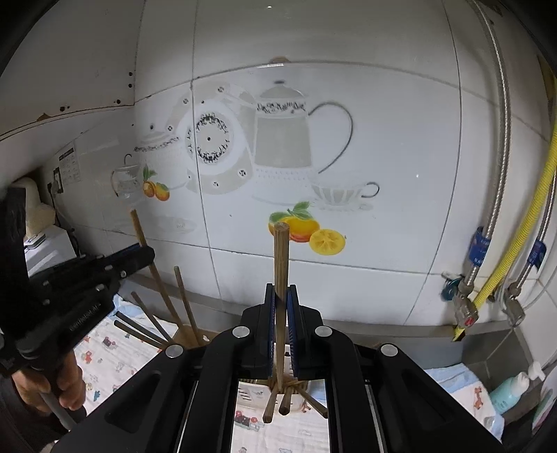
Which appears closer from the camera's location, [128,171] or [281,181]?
[281,181]

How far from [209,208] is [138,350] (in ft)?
1.22

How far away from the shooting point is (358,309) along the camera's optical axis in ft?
1.00

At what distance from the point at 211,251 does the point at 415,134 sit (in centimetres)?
32.3

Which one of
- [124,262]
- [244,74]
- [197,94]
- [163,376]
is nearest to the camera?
[163,376]

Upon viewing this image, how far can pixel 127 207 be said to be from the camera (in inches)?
13.36

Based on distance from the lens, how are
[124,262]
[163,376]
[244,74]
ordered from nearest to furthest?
1. [163,376]
2. [124,262]
3. [244,74]

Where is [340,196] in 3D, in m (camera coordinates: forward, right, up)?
(0.235, 0.072, 0.047)

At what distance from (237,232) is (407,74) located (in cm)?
29.7

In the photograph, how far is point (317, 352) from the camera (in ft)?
0.23

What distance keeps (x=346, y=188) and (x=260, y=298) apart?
22.2 centimetres

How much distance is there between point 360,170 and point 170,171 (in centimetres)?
26.0

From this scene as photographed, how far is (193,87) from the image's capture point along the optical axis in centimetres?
21.1

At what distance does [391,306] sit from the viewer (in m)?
0.29

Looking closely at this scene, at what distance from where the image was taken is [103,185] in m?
0.34

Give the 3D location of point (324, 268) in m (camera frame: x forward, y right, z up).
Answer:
(0.286, 0.063, -0.043)

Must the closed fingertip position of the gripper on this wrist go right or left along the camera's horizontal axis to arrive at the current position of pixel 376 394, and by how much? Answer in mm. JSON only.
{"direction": "right", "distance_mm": 34}

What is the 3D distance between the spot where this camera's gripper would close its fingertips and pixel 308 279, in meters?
0.18

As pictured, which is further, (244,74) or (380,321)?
(380,321)

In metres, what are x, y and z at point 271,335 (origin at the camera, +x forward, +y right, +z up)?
(0.080, -0.003, -0.040)

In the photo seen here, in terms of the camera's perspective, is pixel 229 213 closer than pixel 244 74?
No

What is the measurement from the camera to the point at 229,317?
35.5 cm

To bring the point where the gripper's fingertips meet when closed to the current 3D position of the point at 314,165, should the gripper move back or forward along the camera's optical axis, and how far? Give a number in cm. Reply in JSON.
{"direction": "forward", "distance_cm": 9.8}

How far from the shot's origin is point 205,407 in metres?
0.04

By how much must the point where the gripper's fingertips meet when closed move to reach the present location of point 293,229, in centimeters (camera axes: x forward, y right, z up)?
(14.2, 1.8, 4.7)

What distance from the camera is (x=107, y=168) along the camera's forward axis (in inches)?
12.19
